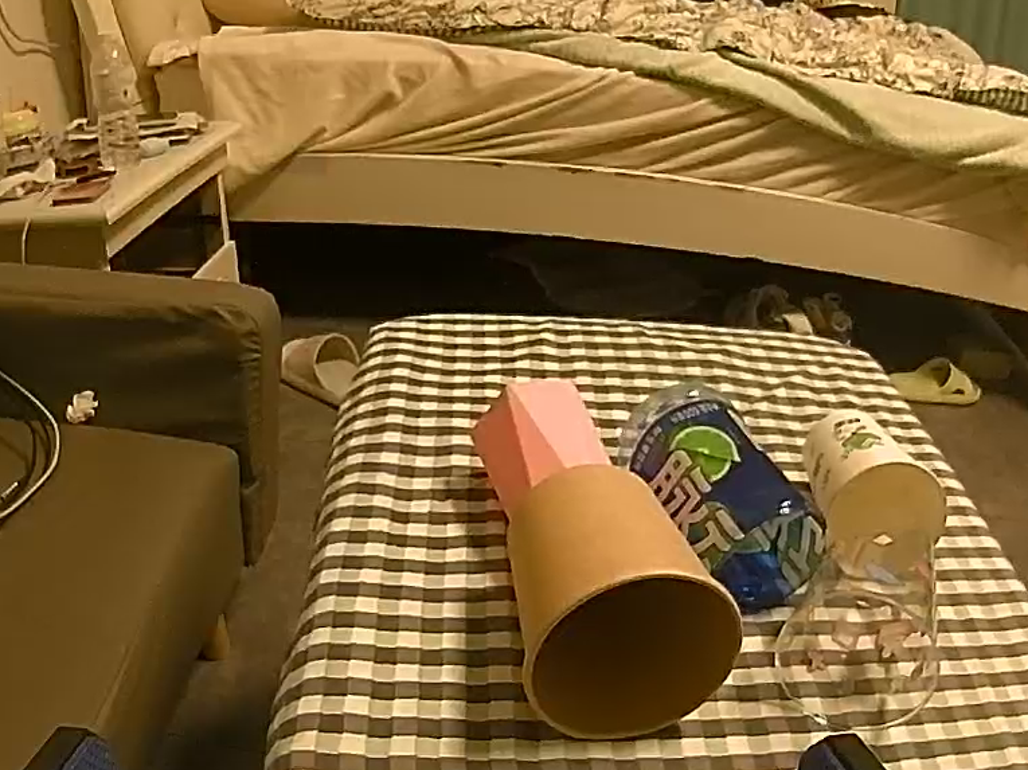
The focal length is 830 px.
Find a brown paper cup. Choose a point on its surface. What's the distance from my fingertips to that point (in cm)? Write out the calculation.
Where the fingertips would meet: pixel (451, 719), depth ≈ 13.1 cm
Brown paper cup: pixel (630, 636), depth ≈ 34.9 cm
Forward = object depth - fingertip depth = 34.9 - 13.1 = 21.8 cm
Right of the fingertips ≈ 7.7 cm
Down from the fingertips ≈ 2.2 cm
Straight-line distance = √(forward² + right² + down²) = √(21.8² + 7.7² + 2.2²) = 23.2 cm
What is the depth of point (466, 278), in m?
1.777
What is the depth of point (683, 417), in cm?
40.0
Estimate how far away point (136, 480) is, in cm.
78.3
